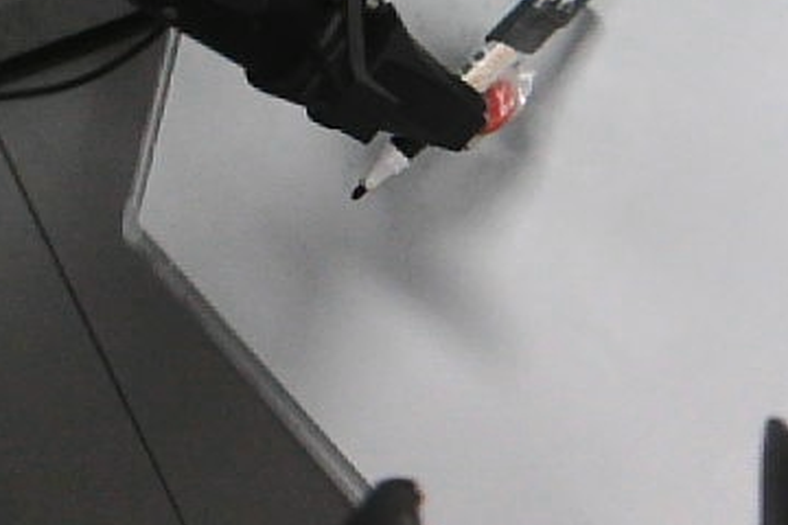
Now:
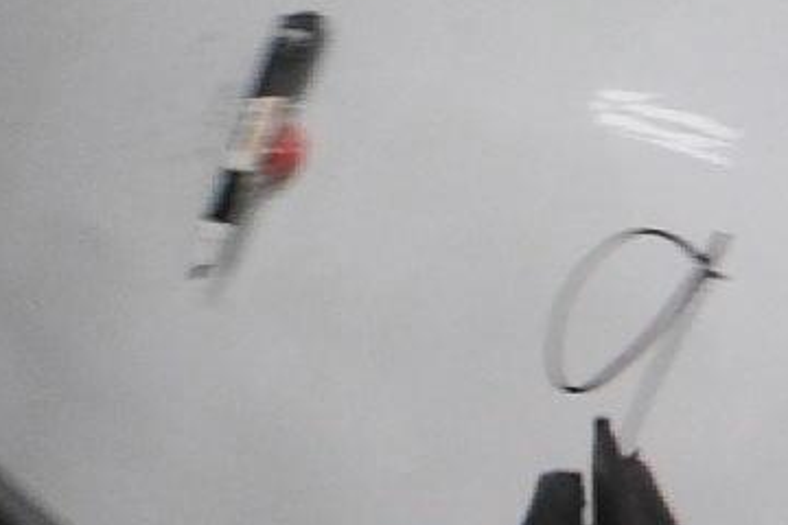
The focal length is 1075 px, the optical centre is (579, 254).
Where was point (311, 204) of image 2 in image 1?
[557, 170]
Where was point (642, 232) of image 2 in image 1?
out of view
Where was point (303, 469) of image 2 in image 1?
[539, 438]
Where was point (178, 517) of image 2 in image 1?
[420, 459]
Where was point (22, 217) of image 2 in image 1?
[284, 143]
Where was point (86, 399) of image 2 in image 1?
[339, 329]
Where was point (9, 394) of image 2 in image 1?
[272, 312]
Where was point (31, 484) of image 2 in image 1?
[290, 399]
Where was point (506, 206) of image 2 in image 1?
[765, 202]
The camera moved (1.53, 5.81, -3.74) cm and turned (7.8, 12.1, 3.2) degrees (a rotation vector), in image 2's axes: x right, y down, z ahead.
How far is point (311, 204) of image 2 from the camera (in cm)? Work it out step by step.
Same point in image 1: (557, 170)
Lens distortion: small
Without the rotation = (557, 170) rotated by (-7.8, -12.1, -3.2) degrees = (325, 325)
Parallax in y = 325 - 204 = 121 px
Pixels from centre = 325 - 254 = 71 px
Depth = (focal length * move down - pixels from centre * move ahead) / parallax = (1075 * 5.81 - 71 * (-3.74)) / 121 = (6245.75 - (-265.54)) / 121 = 6511.29 / 121 = 53.8 cm
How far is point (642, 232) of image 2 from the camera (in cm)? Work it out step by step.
Same point in image 1: out of view, so can't triangulate
Estimated depth ≈ 43.5 cm
